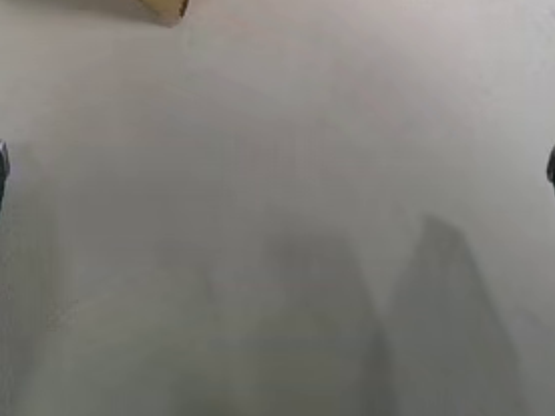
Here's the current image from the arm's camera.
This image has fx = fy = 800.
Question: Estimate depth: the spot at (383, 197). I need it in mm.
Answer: approx. 117 millimetres

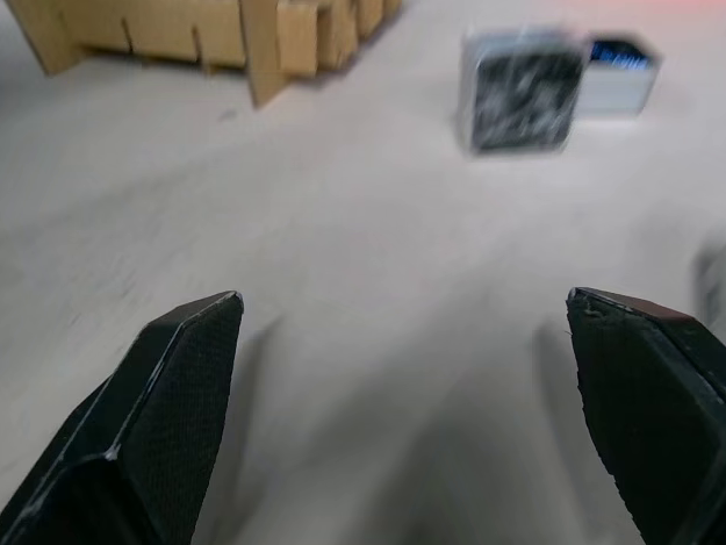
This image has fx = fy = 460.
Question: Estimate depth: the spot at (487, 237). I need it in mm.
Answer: approx. 153 millimetres

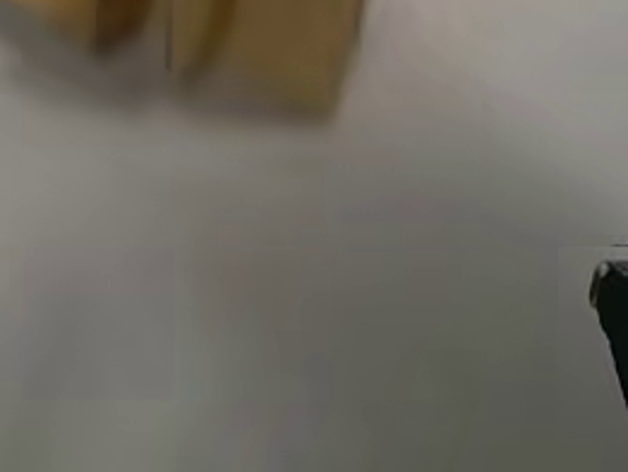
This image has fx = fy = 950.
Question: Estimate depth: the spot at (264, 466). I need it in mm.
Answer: approx. 124 millimetres

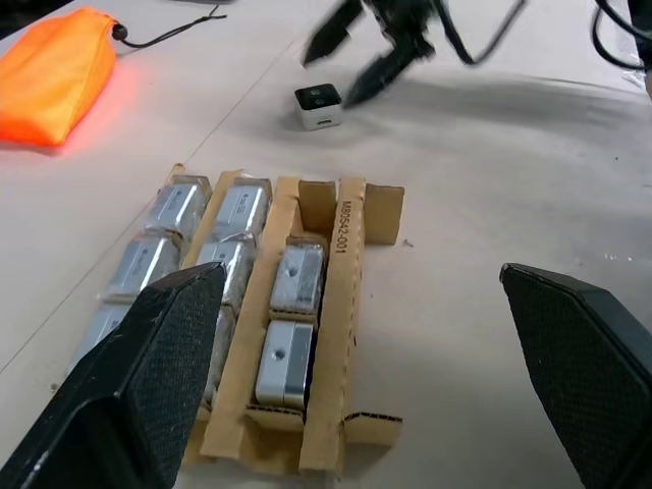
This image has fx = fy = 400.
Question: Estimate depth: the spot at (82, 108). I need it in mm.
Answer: approx. 387 millimetres

